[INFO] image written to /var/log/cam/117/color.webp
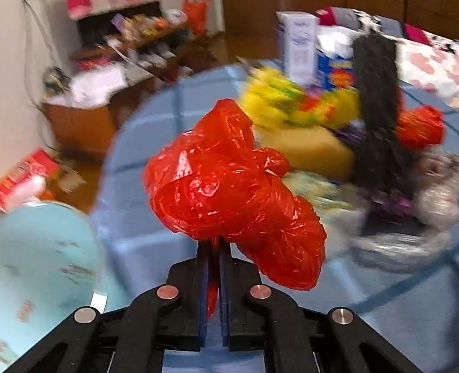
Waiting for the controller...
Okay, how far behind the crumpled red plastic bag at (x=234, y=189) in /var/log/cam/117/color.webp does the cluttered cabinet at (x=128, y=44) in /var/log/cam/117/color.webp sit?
1.072 m
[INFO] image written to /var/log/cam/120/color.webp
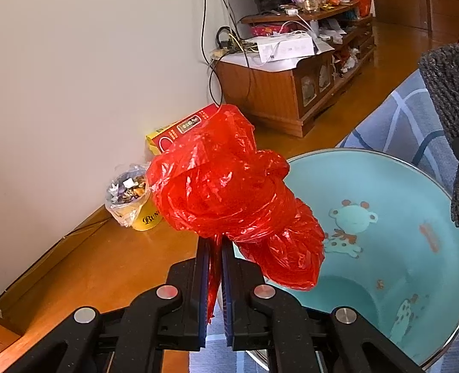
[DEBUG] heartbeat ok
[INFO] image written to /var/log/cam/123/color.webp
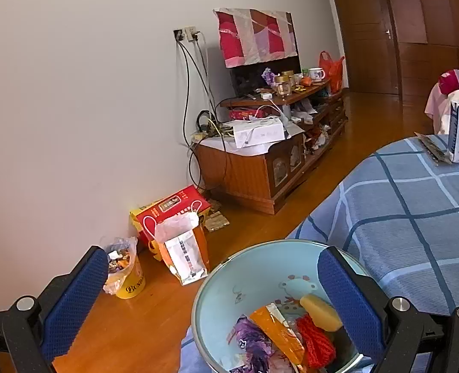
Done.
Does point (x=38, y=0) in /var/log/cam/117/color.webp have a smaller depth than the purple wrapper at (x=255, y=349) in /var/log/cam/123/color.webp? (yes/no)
no
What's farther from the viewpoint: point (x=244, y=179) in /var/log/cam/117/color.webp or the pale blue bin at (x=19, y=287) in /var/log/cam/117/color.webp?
the pale blue bin at (x=19, y=287) in /var/log/cam/117/color.webp
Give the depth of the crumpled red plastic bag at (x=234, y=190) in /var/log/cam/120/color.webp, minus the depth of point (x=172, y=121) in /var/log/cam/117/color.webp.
-0.264 m
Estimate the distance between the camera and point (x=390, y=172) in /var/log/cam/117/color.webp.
0.181 m
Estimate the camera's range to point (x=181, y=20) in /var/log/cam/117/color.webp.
1.570 m
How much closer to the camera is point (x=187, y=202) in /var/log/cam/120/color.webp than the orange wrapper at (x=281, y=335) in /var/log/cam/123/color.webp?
0.238 m
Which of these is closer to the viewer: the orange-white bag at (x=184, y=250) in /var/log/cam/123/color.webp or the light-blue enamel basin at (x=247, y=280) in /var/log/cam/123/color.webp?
the light-blue enamel basin
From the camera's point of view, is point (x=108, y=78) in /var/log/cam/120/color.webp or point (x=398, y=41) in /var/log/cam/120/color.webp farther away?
point (x=398, y=41) in /var/log/cam/120/color.webp
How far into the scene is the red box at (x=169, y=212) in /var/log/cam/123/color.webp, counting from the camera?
1.209 m
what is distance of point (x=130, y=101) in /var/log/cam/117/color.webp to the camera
1.215 m
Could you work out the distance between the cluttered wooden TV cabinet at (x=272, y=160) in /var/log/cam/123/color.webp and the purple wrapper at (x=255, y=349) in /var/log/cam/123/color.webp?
1.086 m
